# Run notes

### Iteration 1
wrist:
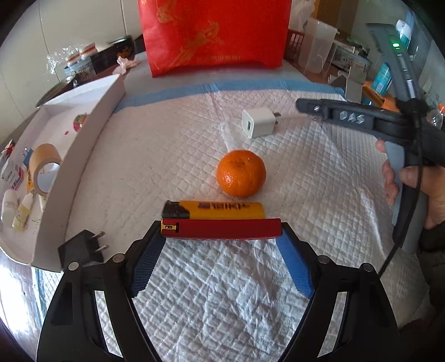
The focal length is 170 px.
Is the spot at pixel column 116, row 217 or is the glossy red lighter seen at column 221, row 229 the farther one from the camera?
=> The spot at pixel column 116, row 217 is the farther one.
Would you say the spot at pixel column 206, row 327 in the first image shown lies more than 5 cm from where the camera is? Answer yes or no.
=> yes
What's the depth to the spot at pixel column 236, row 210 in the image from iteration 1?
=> Depth: 12 cm.

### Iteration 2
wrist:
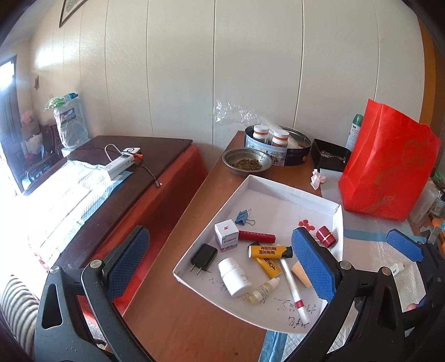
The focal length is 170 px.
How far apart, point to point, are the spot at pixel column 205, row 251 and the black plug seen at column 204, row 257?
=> Around 1 cm, point to point.
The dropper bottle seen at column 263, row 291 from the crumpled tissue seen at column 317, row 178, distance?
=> Straight line: 38 cm.
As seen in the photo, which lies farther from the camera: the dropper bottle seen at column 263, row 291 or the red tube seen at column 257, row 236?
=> The red tube is the farther one.
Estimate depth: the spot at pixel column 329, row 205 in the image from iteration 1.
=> Somewhere near 14 cm.
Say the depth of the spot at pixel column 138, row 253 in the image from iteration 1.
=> Somewhere near 7 cm.
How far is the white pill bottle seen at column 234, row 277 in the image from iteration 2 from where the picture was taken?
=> The depth is 22 cm.
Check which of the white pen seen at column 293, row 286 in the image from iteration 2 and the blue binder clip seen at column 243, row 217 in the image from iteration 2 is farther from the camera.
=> The blue binder clip lies farther out.
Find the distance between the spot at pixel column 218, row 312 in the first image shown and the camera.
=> It's roughly 10 cm from the lens.
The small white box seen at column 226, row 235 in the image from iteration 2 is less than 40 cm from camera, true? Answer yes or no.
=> yes
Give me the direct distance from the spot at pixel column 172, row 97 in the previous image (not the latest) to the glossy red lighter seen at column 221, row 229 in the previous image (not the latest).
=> Straight line: 21 cm.
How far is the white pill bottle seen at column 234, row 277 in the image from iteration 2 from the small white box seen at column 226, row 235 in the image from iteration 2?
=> approx 7 cm
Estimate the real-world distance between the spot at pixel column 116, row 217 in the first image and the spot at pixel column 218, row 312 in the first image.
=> About 12 cm.
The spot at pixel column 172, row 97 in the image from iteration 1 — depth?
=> Its depth is about 23 cm.
